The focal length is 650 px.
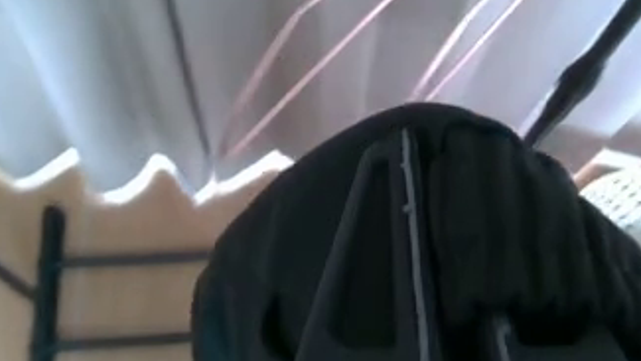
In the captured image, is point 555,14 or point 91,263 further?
point 91,263

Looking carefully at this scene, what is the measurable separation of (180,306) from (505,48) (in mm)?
810

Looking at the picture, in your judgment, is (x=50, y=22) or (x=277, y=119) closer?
(x=50, y=22)

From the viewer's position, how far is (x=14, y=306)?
1321mm

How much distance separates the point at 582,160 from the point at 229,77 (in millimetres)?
884

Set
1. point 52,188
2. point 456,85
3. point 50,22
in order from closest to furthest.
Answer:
1. point 50,22
2. point 456,85
3. point 52,188

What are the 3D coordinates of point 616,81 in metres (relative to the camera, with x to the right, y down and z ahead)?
(0.566, -0.190, 1.182)

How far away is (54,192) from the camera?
142.5 centimetres

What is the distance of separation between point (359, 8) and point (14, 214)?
2.875 ft

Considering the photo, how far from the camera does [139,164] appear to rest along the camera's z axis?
1386 millimetres

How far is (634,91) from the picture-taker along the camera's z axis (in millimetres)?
1214

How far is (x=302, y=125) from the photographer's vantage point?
1255 millimetres

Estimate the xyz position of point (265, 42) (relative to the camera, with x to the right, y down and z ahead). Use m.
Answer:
(-0.085, -0.221, 1.043)

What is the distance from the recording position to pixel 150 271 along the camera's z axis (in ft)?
4.48

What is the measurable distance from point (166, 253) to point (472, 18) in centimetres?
78.0

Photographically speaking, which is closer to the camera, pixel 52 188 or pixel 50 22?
pixel 50 22

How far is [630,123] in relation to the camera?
4.409 ft

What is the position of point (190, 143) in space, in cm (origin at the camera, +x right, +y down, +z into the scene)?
(-23.4, -7.0, 121.3)

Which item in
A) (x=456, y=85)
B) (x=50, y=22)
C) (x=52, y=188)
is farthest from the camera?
(x=52, y=188)

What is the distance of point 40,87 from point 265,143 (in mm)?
445

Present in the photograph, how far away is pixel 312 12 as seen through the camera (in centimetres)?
93.2

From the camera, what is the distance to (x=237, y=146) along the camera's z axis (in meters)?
1.32

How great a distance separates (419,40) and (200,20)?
358mm
